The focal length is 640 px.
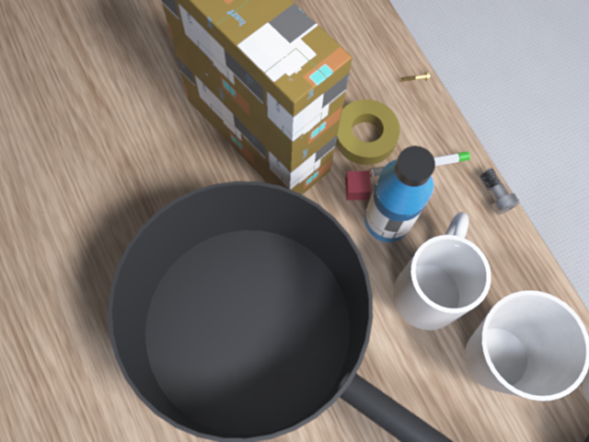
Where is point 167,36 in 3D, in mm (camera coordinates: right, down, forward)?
(-137, -200, 689)

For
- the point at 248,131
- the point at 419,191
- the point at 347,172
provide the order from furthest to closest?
the point at 347,172
the point at 248,131
the point at 419,191

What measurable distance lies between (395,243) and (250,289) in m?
0.147

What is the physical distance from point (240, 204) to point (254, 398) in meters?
0.173

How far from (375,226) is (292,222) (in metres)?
0.082

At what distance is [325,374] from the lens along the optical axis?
57.4 centimetres

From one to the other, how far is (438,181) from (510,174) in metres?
0.821

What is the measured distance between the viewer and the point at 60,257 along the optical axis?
0.607m

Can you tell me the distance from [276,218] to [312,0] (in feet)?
0.917

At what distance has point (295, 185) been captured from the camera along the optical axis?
1.938ft

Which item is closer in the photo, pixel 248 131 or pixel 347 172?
pixel 248 131

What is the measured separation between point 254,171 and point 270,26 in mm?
208

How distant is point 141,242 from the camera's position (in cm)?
50.7

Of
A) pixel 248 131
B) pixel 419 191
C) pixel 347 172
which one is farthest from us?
pixel 347 172

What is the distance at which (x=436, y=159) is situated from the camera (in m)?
0.640

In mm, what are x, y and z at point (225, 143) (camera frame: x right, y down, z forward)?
(-70, -79, 650)

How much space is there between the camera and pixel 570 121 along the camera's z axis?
1438 millimetres

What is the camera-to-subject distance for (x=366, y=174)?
0.619 meters

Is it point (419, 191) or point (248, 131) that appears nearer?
point (419, 191)

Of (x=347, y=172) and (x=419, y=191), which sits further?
(x=347, y=172)

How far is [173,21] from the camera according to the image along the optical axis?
1.717ft

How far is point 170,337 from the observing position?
58.2 centimetres

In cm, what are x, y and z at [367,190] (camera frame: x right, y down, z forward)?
(7.1, -3.0, 61.3)
